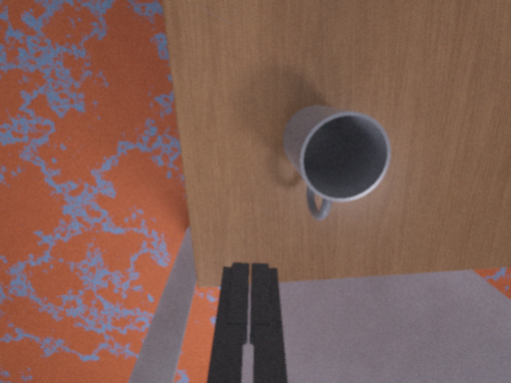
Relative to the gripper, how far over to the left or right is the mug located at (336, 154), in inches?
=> 4.0 inches right
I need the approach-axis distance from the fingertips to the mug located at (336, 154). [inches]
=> Approx. 9.1 inches
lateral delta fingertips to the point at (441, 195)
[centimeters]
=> 25.0 centimeters right
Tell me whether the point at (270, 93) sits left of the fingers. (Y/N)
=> N
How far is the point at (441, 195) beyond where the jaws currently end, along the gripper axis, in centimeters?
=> Approx. 23.4 centimeters
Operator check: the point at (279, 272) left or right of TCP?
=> Right
